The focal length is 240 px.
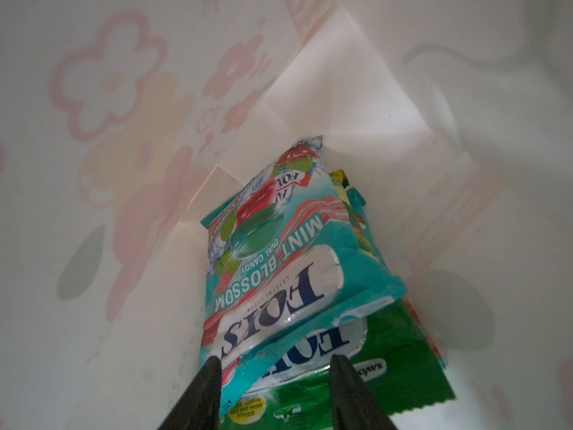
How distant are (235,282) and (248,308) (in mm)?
25

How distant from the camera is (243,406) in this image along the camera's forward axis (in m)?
0.148

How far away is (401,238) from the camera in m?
0.191

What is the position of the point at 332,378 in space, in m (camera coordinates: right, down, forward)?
(0.017, 0.056, 0.085)

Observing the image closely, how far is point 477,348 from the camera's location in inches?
6.00

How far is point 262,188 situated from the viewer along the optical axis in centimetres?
20.0

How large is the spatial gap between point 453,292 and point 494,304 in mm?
21

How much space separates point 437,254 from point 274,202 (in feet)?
0.401

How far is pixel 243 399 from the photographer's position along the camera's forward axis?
0.489 ft

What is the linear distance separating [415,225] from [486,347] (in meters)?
0.082

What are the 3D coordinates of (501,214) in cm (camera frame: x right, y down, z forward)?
(13.4, 0.0, 15.8)

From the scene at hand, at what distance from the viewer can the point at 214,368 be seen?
0.266 ft

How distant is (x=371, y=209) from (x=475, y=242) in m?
0.072

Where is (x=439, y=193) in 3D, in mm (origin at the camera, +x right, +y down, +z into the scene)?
(110, -13, 180)

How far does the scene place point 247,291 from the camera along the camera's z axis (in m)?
0.164

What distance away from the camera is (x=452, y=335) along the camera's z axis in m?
0.161

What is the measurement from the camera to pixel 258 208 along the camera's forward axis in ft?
0.630
